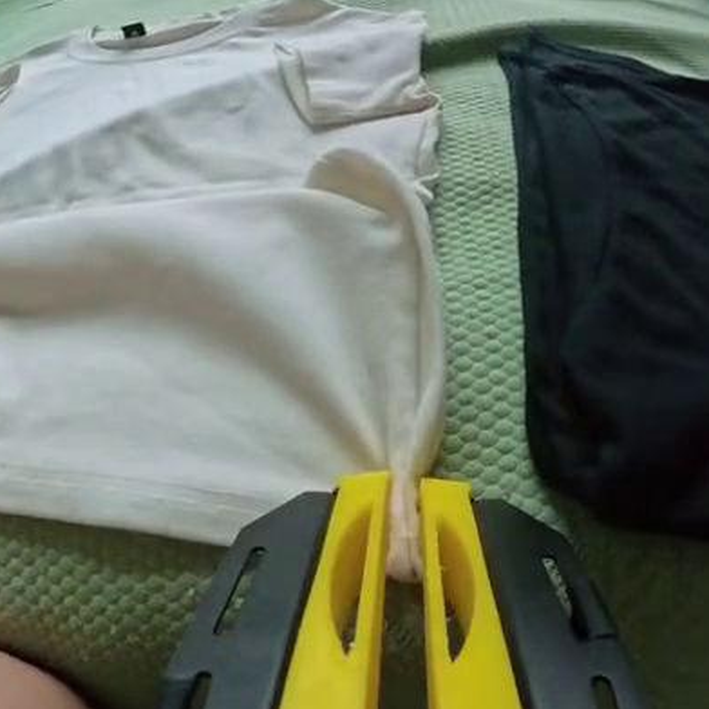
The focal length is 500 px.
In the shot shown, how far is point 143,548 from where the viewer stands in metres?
0.152

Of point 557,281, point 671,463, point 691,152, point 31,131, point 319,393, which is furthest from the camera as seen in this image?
point 31,131

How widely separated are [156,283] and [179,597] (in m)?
0.123

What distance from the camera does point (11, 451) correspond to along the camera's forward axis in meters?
0.171

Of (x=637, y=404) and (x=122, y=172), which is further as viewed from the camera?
(x=122, y=172)

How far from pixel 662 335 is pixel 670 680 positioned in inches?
5.15

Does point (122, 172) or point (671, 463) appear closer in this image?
point (671, 463)

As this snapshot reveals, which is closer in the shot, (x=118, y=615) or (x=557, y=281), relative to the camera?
(x=118, y=615)

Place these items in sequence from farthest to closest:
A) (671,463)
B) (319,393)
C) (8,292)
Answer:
(8,292)
(319,393)
(671,463)

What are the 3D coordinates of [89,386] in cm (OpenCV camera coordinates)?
(-10.3, 0.7, 18.5)

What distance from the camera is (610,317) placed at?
0.169m

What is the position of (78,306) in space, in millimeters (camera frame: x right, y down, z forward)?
(-120, -26, 210)

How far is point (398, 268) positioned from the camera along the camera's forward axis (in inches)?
7.42

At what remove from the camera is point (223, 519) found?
149 millimetres

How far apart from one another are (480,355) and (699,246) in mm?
129

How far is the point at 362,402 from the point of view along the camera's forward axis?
163 mm

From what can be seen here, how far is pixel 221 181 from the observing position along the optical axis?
0.254 m

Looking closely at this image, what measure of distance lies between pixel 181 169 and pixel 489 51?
9.37 inches

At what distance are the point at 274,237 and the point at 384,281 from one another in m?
0.050

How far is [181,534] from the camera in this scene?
148 mm

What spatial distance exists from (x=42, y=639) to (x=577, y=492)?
0.191 m

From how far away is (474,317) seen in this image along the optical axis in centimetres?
19.4

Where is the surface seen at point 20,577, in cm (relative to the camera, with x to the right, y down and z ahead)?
(-12.4, 7.0, 14.9)
